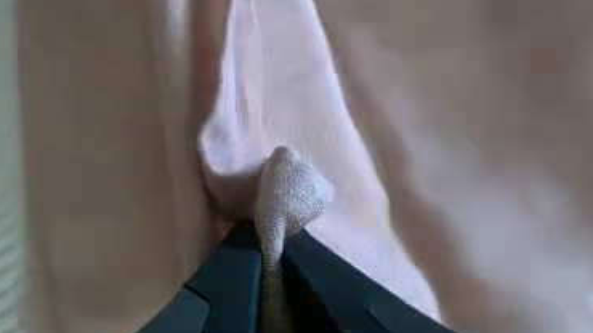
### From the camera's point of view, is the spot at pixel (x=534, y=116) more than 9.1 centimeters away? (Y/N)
Y

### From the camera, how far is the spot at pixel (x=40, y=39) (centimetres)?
~16.5 centimeters

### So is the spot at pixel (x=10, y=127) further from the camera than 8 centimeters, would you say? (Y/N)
Y

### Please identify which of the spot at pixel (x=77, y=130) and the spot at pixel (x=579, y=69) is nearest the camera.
the spot at pixel (x=77, y=130)

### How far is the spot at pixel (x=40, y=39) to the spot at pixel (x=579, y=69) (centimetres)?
~18.7 centimeters

